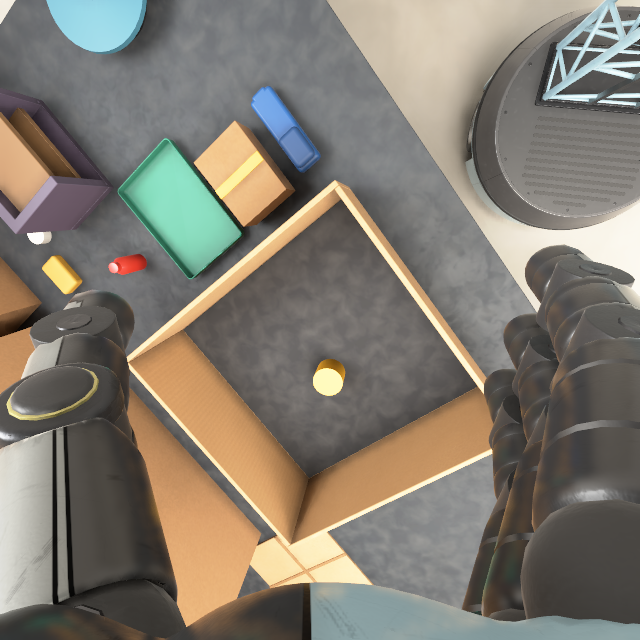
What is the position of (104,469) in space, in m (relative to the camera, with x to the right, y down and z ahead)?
(-0.045, 0.031, 0.076)

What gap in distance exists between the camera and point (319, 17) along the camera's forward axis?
695 millimetres

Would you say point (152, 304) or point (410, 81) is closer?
point (152, 304)

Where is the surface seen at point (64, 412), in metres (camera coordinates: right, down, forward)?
(-0.061, 0.022, 0.087)

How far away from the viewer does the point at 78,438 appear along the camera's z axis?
3.18 inches

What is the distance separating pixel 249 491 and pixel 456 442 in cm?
45.5

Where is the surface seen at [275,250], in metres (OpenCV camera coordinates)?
(-0.097, -0.152, 0.795)

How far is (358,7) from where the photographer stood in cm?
129.9

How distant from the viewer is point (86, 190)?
0.798 metres

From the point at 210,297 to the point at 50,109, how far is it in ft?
1.971

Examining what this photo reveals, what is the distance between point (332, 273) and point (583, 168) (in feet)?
2.820

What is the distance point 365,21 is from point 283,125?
91.8cm

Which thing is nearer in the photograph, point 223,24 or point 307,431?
point 223,24

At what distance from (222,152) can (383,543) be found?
108.9cm

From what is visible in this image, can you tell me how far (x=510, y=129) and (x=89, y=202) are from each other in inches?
45.60

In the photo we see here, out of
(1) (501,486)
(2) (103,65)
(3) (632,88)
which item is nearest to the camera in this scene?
(1) (501,486)

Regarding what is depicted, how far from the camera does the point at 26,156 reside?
0.734m

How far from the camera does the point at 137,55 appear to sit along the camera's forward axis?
0.769m

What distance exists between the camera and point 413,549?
3.384 feet

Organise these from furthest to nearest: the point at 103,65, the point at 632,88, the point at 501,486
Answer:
the point at 632,88 > the point at 103,65 > the point at 501,486

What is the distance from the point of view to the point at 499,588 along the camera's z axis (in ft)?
0.221

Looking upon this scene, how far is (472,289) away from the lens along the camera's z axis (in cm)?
79.5

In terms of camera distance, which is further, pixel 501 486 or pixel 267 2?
pixel 267 2
